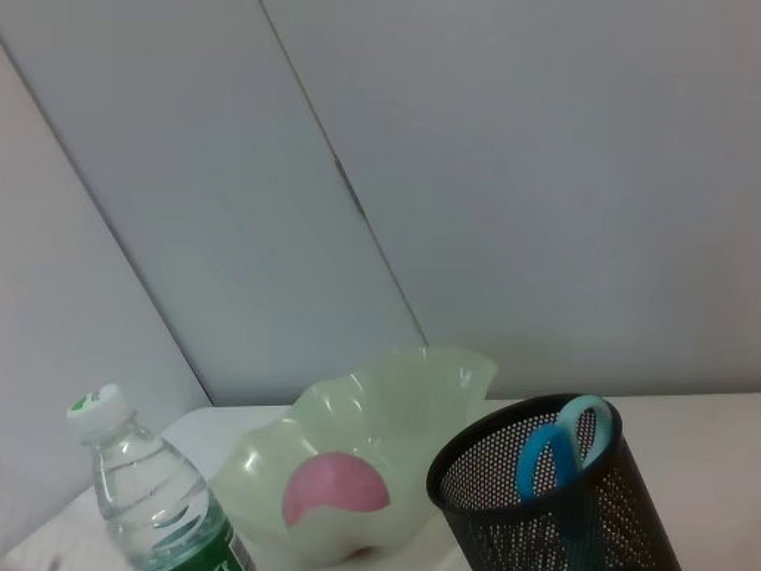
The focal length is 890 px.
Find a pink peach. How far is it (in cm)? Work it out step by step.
Location: (325, 493)
Endpoints: (283, 494), (379, 476)
Size in the image = sqrt((379 - 283)**2 + (494 - 476)**2) = 98 px
Actual size ~ 6.1 cm
Distance = focal length * actual size / size in the image = 890 * 6.1 / 98 = 55.4 cm
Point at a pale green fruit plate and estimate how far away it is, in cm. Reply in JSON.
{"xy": [407, 406], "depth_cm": 65.9}
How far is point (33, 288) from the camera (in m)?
0.91
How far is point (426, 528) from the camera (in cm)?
55.0
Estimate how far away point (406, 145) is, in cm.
59.7
